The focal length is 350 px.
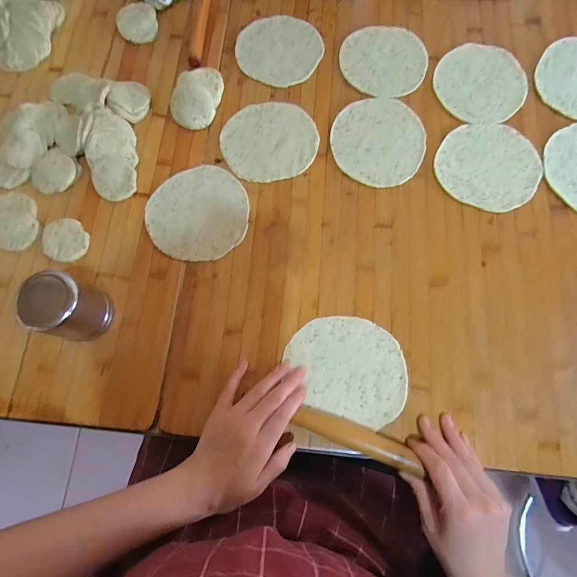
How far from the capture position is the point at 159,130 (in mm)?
511

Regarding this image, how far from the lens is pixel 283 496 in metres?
0.36

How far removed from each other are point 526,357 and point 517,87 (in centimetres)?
38.2

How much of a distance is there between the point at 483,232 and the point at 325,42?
1.226 feet

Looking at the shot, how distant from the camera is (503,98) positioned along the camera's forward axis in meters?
0.50

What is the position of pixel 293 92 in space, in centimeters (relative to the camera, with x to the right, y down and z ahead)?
(0.8, -28.7, 52.1)

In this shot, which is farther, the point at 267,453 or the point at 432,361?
the point at 432,361

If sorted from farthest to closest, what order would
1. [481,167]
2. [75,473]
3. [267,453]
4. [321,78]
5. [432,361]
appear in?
[75,473], [321,78], [481,167], [432,361], [267,453]

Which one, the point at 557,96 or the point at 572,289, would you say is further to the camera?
the point at 557,96

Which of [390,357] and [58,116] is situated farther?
[58,116]

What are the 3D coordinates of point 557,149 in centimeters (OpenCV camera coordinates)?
(36.1, -18.7, 47.7)

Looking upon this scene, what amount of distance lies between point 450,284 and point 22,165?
58.7 centimetres

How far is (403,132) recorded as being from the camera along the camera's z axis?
0.49m

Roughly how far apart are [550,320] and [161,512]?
0.46m

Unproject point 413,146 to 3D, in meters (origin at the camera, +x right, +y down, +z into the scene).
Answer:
(0.171, -0.195, 0.484)

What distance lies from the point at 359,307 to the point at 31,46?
638mm

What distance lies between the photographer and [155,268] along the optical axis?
0.45 metres

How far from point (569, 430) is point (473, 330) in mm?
138

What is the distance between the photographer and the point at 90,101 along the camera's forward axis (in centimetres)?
49.2

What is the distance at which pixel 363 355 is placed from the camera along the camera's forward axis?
1.344 feet

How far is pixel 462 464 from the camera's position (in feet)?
1.14

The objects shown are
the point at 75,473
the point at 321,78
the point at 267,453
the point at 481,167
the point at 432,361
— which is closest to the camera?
the point at 267,453

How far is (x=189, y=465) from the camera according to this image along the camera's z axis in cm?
34.8
